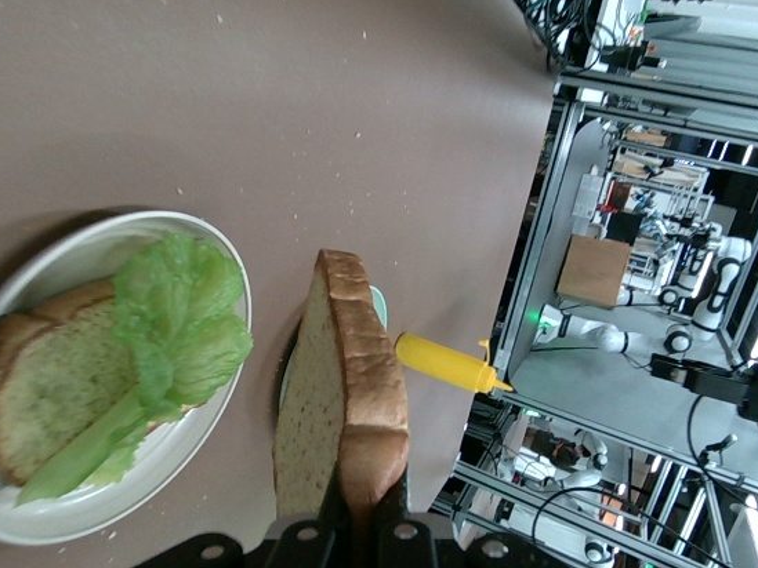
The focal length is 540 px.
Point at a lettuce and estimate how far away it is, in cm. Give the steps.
Location: (178, 288)
Edges: (109, 481), (212, 245)
Size in pixels = √((212 − 109)² + (481 − 245)²) = 257 px
True size ≈ 15.7 cm
Distance from the camera = focal length × true size / size in pixels = 540 × 15.7 / 257 = 33.0 cm
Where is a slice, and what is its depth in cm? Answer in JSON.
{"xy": [53, 368], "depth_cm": 26.9}
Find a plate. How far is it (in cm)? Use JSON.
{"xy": [91, 254], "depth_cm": 28.1}
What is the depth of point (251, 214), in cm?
41.3
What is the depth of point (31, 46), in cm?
23.6
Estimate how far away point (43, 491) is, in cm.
28.0
